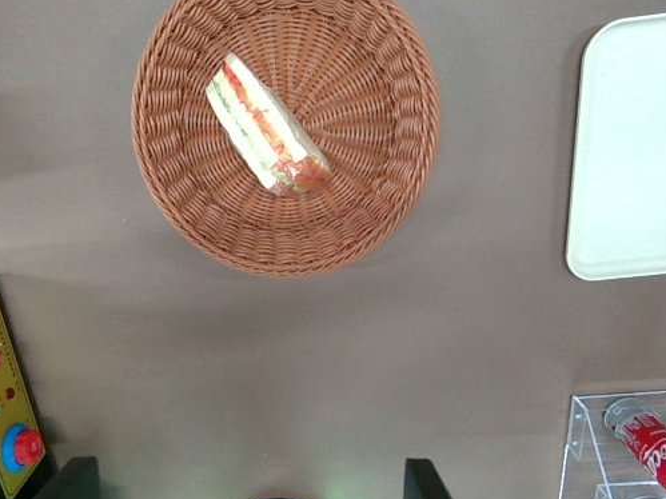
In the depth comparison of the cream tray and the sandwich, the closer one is the sandwich.
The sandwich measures 5.4 cm across.
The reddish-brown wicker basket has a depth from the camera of 54.0 cm.
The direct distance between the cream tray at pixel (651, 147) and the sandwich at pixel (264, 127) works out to 41.0 cm.
